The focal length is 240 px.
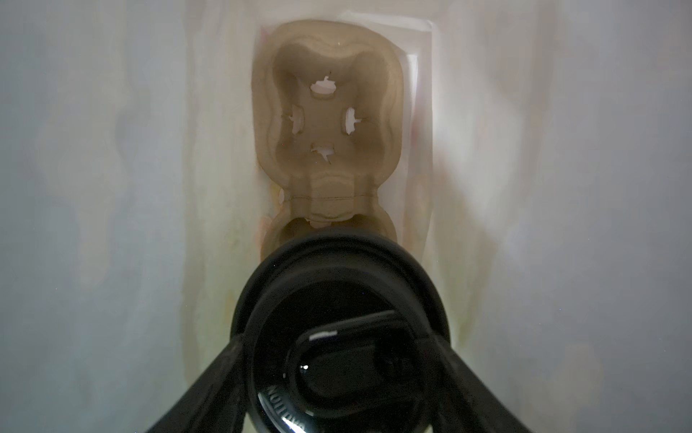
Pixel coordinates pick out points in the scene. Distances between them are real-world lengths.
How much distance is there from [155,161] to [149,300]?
3.82 inches

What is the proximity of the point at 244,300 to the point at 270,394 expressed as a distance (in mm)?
27

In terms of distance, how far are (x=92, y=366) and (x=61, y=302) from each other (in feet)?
0.161

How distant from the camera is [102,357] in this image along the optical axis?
17.6cm

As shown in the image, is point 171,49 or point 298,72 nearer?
point 298,72

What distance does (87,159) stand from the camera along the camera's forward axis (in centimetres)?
16.8

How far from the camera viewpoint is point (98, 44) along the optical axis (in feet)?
0.547

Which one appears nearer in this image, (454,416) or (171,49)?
(454,416)

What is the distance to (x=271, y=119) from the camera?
0.151m

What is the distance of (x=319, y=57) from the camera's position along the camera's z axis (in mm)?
141

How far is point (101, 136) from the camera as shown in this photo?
0.554ft

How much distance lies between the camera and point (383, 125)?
15.1 centimetres

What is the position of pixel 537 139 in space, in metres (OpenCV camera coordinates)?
(0.168, -0.052, 0.201)

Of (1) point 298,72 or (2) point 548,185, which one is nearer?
(1) point 298,72

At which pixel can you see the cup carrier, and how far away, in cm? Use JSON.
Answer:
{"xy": [328, 112], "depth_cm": 16.3}

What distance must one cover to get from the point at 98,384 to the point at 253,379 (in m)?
0.194

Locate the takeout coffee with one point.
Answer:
(337, 276)

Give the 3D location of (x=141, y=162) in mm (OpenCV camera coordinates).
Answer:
(-140, -29, 175)

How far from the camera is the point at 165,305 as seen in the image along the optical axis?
0.181 metres
